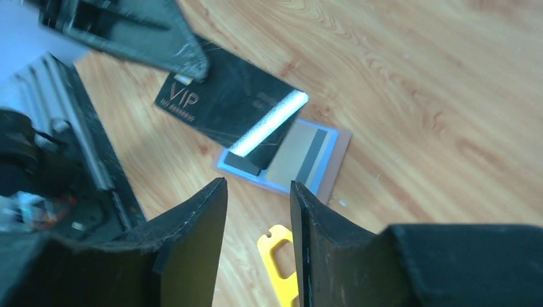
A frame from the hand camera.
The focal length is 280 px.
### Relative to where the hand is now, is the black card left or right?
left

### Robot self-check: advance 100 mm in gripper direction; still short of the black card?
no

